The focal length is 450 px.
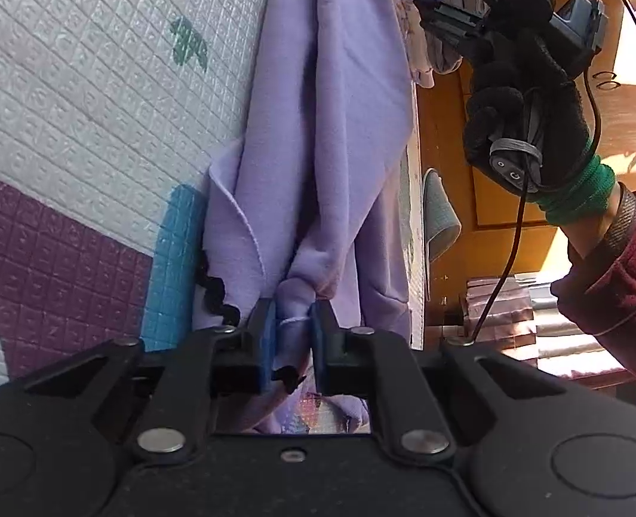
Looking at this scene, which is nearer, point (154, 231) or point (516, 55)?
point (154, 231)

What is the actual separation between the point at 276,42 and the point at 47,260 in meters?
0.154

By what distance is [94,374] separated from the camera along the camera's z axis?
8.5 cm

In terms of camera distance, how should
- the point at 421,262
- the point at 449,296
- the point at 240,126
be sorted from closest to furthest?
the point at 240,126
the point at 421,262
the point at 449,296

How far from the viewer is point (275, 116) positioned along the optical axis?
186 millimetres

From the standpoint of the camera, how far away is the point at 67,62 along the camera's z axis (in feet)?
0.321

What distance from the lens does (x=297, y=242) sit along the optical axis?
0.189 metres

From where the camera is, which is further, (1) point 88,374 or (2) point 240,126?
(2) point 240,126

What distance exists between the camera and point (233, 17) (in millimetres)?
182

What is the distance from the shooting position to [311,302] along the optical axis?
159mm

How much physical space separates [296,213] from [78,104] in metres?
0.105

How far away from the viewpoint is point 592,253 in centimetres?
34.0

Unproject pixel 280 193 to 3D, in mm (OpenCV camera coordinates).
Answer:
(-15, -26, 181)

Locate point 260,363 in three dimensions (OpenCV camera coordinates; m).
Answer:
(-0.013, 0.024, 0.101)

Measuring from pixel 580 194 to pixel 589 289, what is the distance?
89 mm

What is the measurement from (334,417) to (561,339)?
87.8cm

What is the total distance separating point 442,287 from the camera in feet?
4.513
